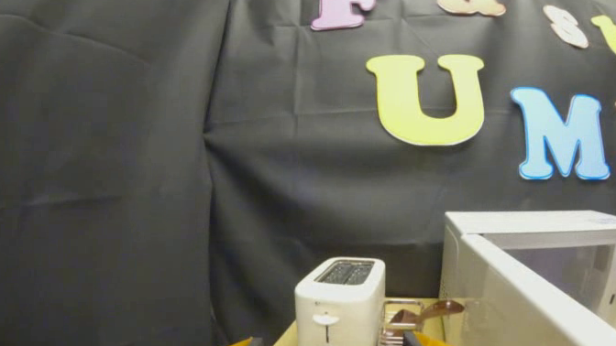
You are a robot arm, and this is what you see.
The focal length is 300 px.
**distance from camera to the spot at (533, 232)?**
~34.3 centimeters

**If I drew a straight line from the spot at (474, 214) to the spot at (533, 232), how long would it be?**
~28.1 centimeters

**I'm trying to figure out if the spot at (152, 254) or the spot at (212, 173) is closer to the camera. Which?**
the spot at (152, 254)

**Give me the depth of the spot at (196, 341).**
~64.2 centimeters

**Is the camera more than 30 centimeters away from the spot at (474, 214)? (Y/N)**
Y

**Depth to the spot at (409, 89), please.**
~76.6 centimeters

